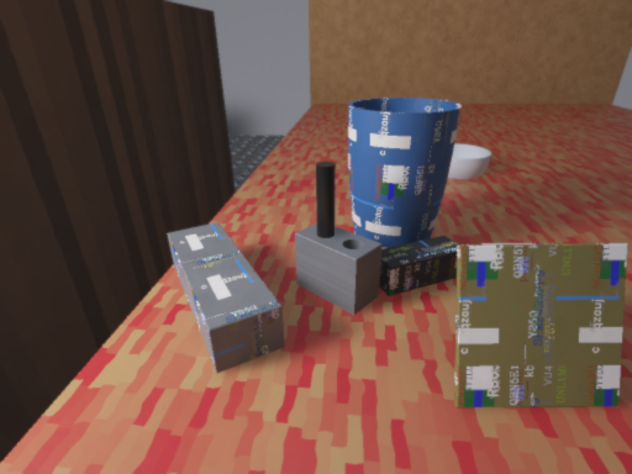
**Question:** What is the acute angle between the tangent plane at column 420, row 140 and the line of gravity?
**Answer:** 1 deg

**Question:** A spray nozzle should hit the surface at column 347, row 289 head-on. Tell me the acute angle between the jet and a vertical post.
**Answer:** 90 deg

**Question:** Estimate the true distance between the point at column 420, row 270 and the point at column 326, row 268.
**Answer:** 8.3 centimeters

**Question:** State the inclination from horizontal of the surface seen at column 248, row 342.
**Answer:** 90 deg

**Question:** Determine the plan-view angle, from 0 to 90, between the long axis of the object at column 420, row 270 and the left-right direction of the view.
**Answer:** 22 deg

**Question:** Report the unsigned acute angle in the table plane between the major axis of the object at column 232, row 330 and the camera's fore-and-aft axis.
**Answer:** 28 deg

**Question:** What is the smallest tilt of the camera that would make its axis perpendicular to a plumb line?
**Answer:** 27 deg

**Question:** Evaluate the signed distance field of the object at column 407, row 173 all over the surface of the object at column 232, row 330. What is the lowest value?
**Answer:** 12.3 centimeters

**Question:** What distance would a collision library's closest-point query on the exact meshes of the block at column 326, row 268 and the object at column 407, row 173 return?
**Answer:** 4.6 centimeters

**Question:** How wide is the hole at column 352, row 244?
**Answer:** 1.7 centimeters

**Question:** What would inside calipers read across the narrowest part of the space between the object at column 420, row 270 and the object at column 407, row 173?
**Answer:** 1.3 centimeters

